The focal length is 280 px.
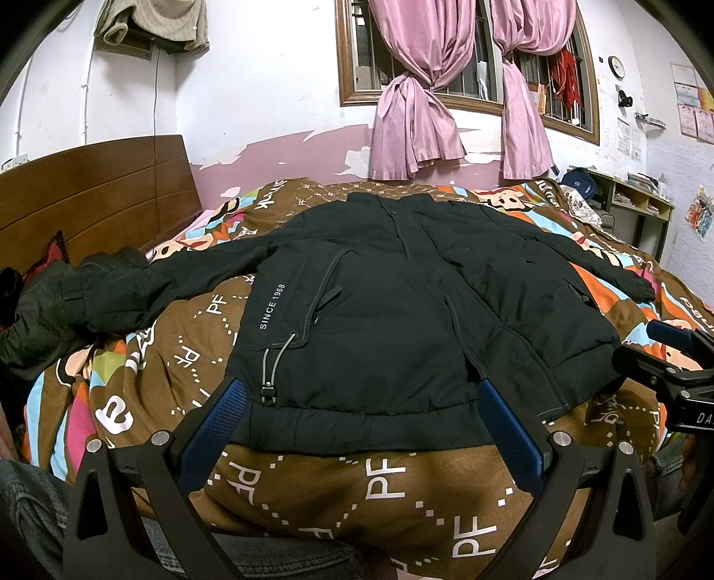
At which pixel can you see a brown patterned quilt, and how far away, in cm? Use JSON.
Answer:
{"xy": [379, 491], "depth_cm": 13.3}

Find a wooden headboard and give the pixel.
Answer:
(89, 196)

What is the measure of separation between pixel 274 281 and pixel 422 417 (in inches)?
7.40

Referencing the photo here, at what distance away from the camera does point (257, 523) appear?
0.433ft

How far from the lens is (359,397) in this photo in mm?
187

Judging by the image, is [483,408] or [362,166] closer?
[483,408]

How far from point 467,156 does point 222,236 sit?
1239mm

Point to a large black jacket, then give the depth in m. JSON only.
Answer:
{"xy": [384, 312], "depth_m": 0.236}

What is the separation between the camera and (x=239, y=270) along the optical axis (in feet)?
1.335

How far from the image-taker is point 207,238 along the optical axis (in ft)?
2.481

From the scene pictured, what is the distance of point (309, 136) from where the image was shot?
1.172 m

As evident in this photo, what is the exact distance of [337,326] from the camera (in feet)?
0.739

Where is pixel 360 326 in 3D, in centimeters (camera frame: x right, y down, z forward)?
(0.2, 2.1, 22.4)

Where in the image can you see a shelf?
[642, 211]

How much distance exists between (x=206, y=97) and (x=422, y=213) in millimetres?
1347

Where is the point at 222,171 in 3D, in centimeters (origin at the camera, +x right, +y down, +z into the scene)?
(-73.2, -69.2, 122.0)

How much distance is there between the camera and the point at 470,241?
469mm

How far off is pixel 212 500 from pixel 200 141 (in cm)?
158.0

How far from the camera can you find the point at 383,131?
1.126 meters

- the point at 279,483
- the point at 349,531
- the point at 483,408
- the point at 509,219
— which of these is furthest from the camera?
the point at 509,219

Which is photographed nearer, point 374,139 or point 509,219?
point 509,219
